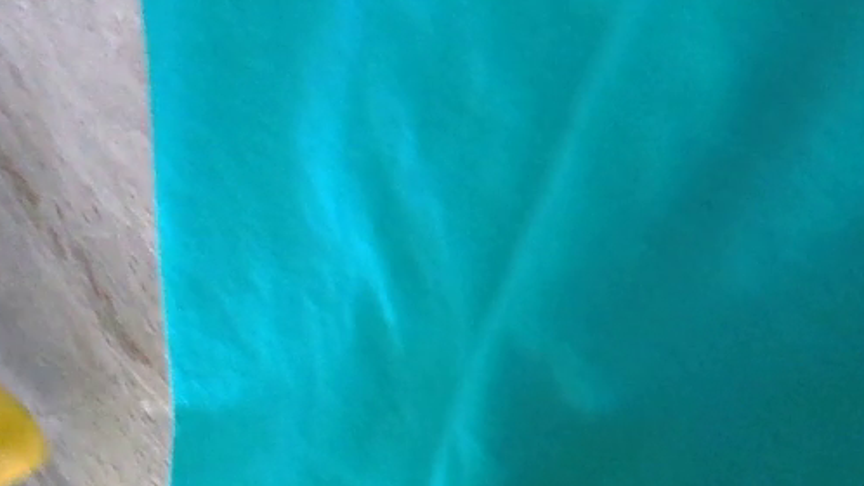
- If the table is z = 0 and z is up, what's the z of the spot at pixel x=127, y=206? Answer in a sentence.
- It's 0.0 centimetres up.
